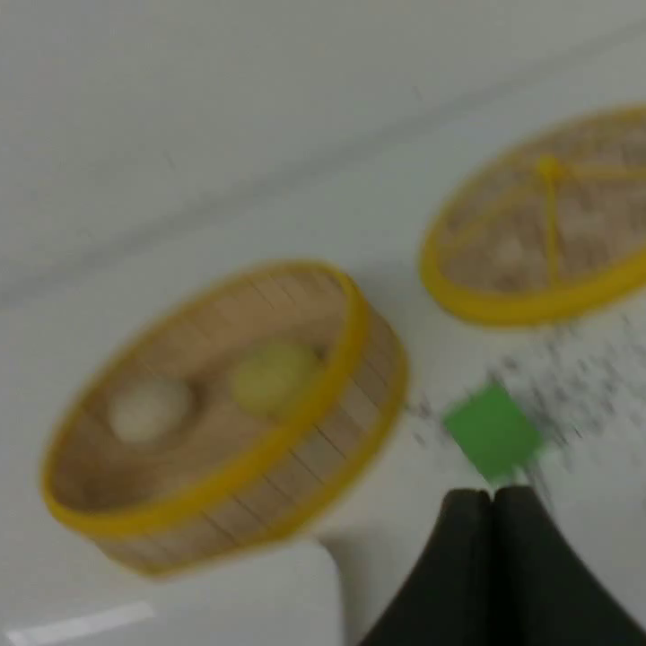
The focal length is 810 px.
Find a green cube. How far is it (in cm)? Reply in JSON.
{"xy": [489, 427], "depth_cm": 38.8}
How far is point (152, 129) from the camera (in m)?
0.732
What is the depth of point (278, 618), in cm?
37.7
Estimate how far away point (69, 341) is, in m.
0.692
